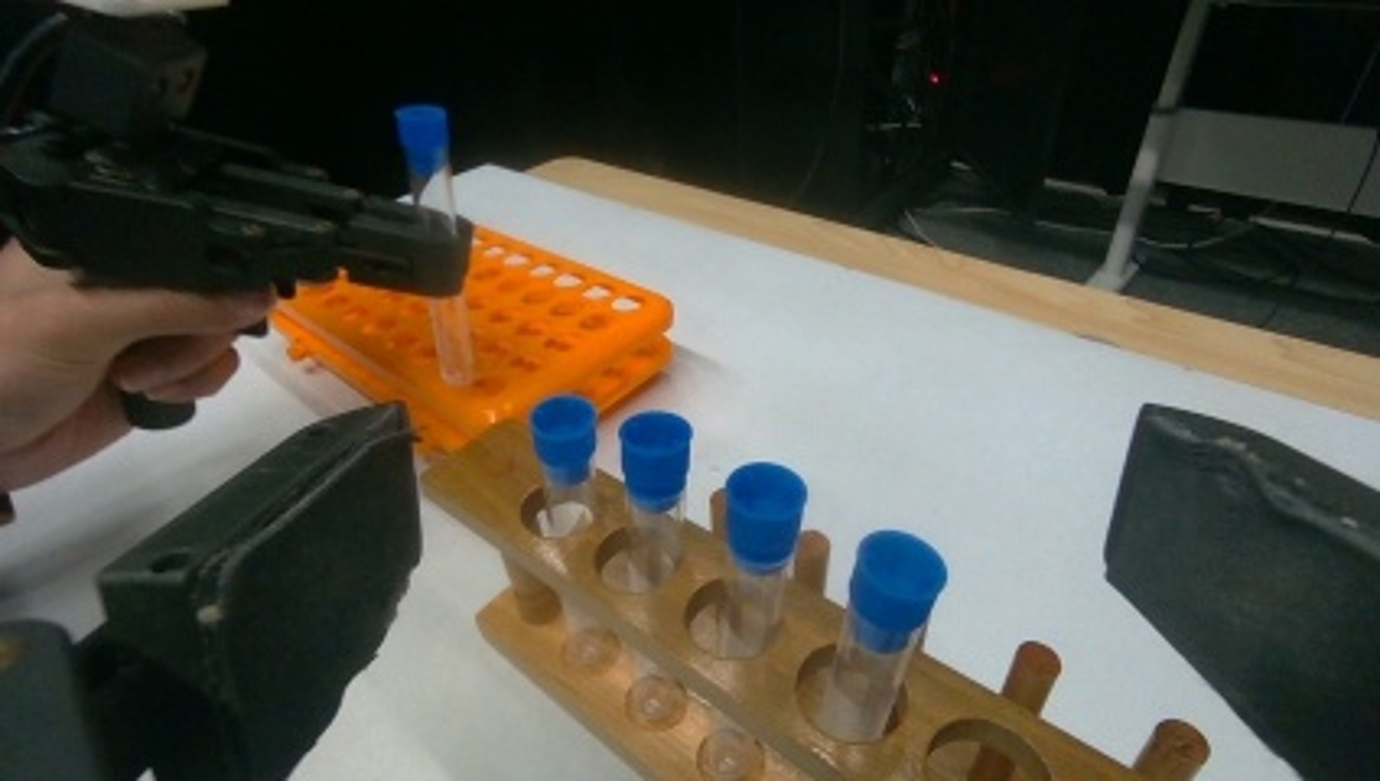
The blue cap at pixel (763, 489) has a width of 1.4 cm.
